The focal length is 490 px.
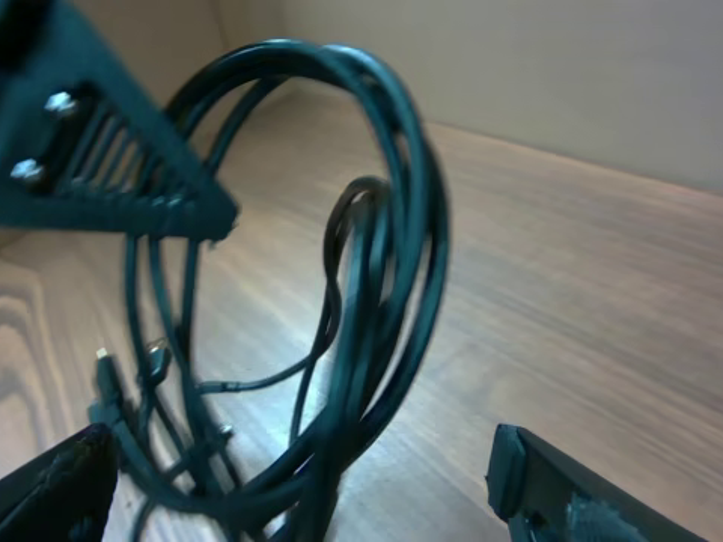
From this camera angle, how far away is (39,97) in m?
0.124

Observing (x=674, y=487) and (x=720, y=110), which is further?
(x=720, y=110)

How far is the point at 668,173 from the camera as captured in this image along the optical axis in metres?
0.520

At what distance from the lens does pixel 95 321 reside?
0.509 m

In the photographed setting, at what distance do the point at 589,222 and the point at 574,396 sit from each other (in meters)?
0.204

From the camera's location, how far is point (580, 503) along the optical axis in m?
0.070

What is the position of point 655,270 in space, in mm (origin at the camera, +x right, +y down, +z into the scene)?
(245, -1, 436)

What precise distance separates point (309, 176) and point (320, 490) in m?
0.574

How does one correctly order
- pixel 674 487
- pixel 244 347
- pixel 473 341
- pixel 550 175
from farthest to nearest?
pixel 550 175
pixel 244 347
pixel 473 341
pixel 674 487

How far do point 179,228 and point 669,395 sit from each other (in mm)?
344

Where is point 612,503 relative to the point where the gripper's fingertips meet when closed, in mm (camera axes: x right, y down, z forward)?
(43, -4, -27)

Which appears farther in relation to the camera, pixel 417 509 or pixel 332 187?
pixel 332 187

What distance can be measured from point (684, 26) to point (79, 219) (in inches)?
19.85

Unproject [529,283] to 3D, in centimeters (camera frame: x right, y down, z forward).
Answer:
(14.6, 1.1, 44.9)

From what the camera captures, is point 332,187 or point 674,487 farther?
point 332,187

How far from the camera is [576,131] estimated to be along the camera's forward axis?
22.30 inches

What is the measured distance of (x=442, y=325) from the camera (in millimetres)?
427

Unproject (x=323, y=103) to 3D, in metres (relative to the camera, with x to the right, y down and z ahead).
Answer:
(-0.068, -0.290, 0.840)

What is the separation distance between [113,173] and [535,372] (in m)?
0.330

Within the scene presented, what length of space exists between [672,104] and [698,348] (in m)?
0.240

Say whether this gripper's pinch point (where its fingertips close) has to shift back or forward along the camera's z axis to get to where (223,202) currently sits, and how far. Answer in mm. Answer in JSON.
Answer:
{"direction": "forward", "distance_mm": 69}

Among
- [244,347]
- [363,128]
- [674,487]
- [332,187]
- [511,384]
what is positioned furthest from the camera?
[363,128]

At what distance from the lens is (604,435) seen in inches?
13.26

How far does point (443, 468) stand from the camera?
335 mm

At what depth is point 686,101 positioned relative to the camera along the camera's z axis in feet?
1.549

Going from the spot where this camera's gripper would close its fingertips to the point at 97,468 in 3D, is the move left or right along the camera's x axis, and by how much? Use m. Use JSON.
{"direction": "left", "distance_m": 0.036}

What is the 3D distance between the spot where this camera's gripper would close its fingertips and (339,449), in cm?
2.5
